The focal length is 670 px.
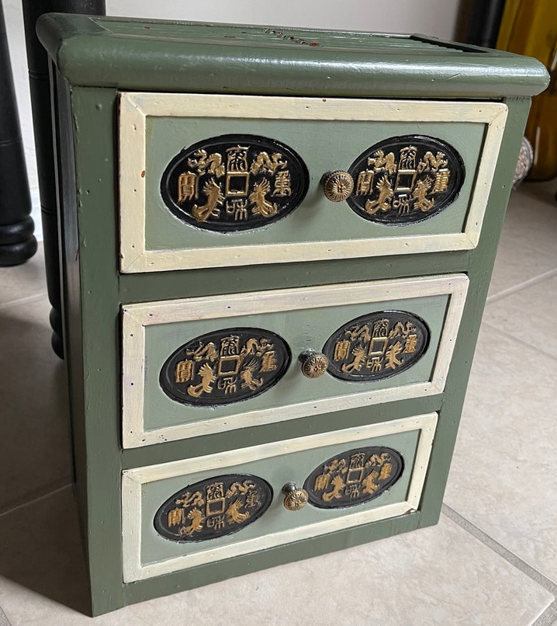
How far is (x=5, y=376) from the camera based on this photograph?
1104 millimetres

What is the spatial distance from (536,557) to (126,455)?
54cm

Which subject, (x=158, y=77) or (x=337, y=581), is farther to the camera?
(x=337, y=581)

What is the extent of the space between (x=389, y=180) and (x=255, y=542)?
432 mm

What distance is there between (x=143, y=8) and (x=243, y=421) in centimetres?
112

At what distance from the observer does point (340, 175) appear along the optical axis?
0.57 m

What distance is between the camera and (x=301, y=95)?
55cm

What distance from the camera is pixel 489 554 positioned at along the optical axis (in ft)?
2.79

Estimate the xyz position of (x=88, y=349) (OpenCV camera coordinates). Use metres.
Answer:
(-0.16, 0.03, 0.58)

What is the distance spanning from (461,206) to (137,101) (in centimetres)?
33

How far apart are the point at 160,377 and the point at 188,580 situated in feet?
0.91

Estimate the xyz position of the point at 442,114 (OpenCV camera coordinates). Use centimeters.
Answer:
(15, -18, 60)

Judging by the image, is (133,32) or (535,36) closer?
(133,32)

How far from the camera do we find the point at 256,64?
51cm

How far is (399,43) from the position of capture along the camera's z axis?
2.36 ft

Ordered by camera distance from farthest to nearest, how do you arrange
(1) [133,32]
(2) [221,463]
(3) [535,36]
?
(3) [535,36] > (2) [221,463] > (1) [133,32]

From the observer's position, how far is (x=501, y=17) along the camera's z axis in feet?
6.56

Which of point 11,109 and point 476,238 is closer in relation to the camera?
point 476,238

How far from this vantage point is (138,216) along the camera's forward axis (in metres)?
0.53

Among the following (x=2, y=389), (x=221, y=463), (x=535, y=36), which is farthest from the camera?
(x=535, y=36)

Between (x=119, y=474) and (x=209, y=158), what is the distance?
32 cm

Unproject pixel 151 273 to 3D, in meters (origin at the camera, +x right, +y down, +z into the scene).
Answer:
(-0.11, -0.03, 0.56)

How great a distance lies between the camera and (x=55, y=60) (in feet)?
1.61
